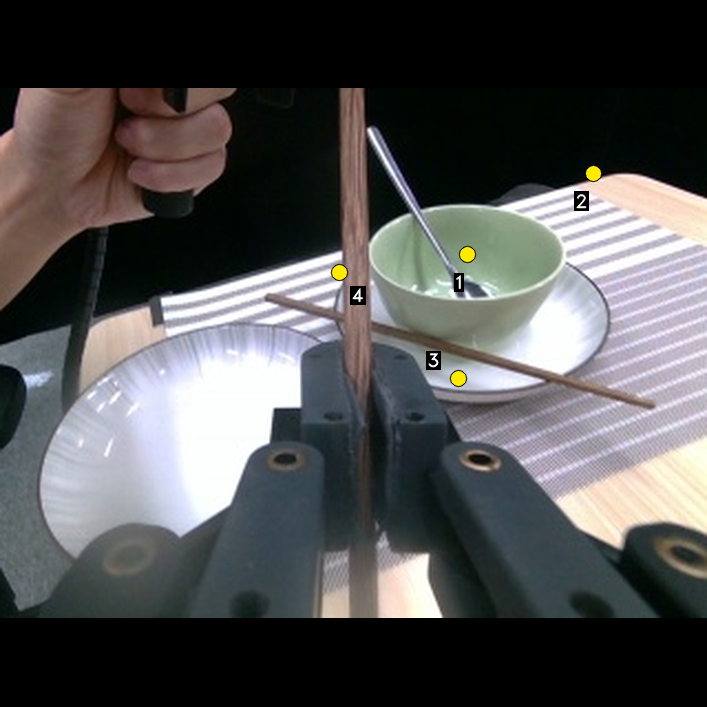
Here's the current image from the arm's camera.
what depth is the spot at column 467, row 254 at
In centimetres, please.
It's roughly 36.9 cm from the lens.

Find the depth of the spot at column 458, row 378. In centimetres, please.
Roughly 32.2 cm from the viewpoint.

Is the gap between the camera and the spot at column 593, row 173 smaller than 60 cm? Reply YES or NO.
NO.

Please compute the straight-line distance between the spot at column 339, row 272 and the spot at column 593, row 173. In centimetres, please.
~139.1 cm

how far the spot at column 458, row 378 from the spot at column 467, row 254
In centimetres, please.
Estimated: 10.3 cm.

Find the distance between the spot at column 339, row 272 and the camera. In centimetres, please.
The camera is 44.4 cm from the spot at column 339, row 272.

